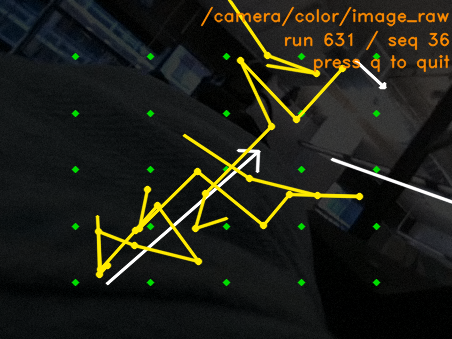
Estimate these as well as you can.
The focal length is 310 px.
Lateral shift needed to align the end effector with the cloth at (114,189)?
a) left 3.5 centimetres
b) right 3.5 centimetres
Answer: a
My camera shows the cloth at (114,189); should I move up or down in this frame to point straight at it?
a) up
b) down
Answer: a
